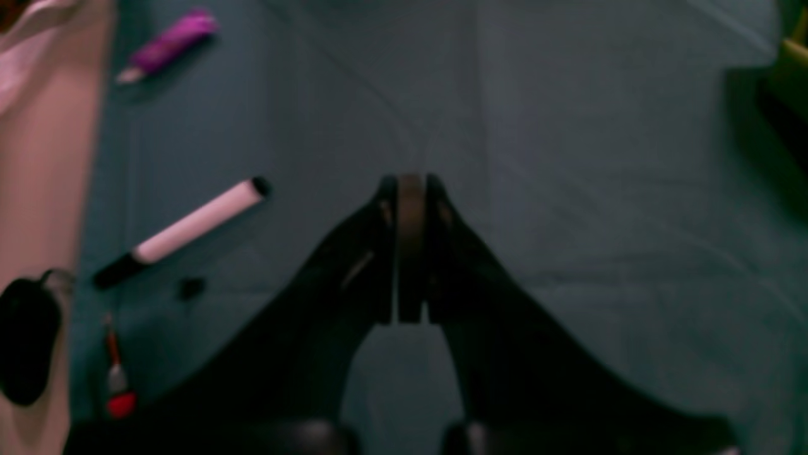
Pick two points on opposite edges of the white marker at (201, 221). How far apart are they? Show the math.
Actual span: about 15.1 cm
Endpoints: (95, 285), (267, 182)
Apparent span = sqrt((267 - 95)^2 + (285 - 182)^2) = 200 px
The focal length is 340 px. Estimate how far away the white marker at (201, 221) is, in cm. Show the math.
Distance from the camera = focal length * actual span / apparent span = 340 * 15.1 / 200 = 25.7 cm
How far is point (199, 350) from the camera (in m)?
0.24
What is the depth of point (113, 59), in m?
0.28
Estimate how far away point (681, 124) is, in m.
0.20
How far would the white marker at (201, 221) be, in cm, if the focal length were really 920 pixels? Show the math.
Distance from the camera = focal length * actual span / apparent span = 920 * 15.1 / 200 = 69.5 cm
